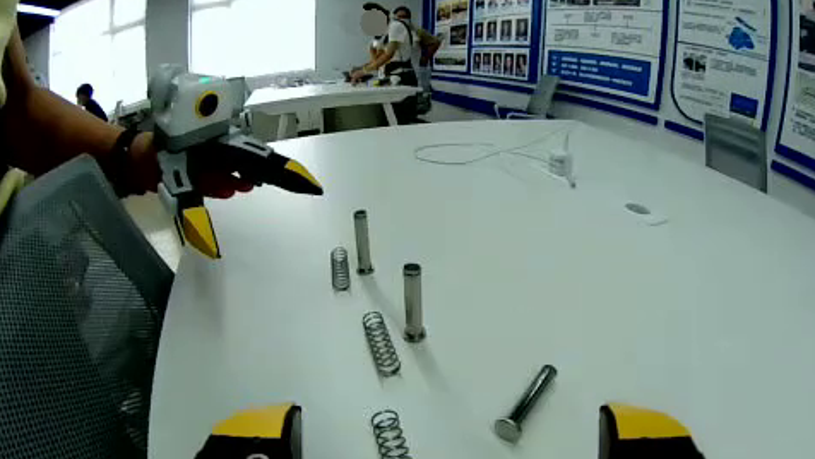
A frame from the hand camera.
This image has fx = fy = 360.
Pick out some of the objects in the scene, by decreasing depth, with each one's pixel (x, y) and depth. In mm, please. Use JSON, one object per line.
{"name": "gray mesh chair", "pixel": [547, 86], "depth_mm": 2605}
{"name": "gray mesh chair", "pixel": [733, 148], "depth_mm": 1072}
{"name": "white power adapter", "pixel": [560, 163], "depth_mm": 588}
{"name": "metal pin", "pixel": [365, 266], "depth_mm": 317}
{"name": "metal spring", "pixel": [339, 262], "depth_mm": 317}
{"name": "metal pin", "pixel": [415, 331], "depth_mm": 244}
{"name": "metal spring", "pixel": [386, 358], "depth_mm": 228}
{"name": "metal pin", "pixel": [509, 427], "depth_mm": 173}

